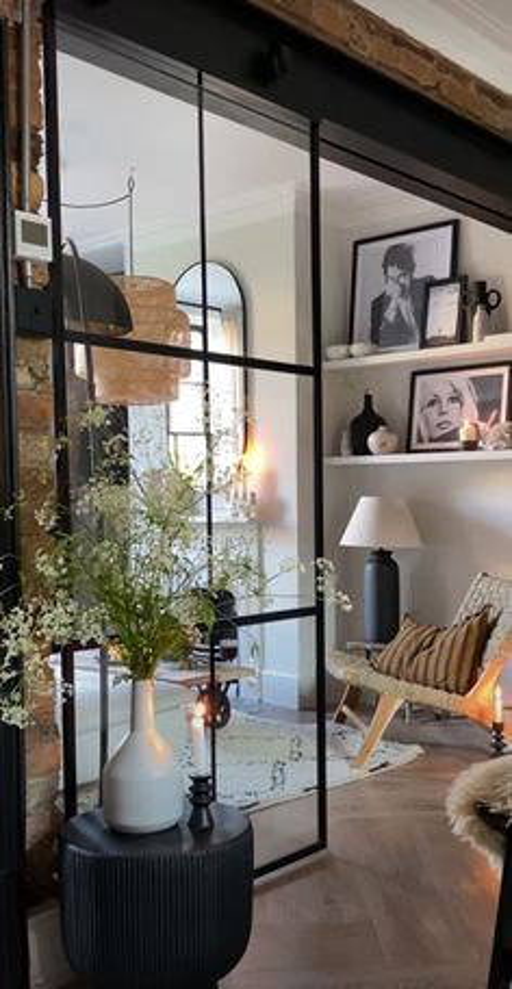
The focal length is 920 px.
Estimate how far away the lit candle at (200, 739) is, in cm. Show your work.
Endpoints: (198, 701), (200, 776)
Physical size ≈ 22.1 cm
Size in pixels = sqrt((200 - 198)^2 + (776 - 701)^2) = 75 px
Depth = focal length * physical size / size in pixels = 920 * 22.1 / 75 = 271.1 cm
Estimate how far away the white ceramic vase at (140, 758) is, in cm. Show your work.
Endpoints: (142, 679), (142, 834)
Physical size ≈ 34.1 cm
Size in pixels = 834 - 679 = 155 px
Depth = focal length * physical size / size in pixels = 920 * 34.1 / 155 = 202.4 cm
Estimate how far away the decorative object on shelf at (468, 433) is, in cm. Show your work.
Endpoints: (469, 419), (469, 450)
Physical size ≈ 15.8 cm
Size in pixels = 450 - 419 = 31 px
Depth = focal length * physical size / size in pixels = 920 * 15.8 / 31 = 468.9 cm
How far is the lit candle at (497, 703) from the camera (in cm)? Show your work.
Endpoints: (498, 683), (498, 724)
Physical size ≈ 17.0 cm
Size in pixels = 724 - 683 = 41 px
Depth = focal length * physical size / size in pixels = 920 * 17.0 / 41 = 381.5 cm
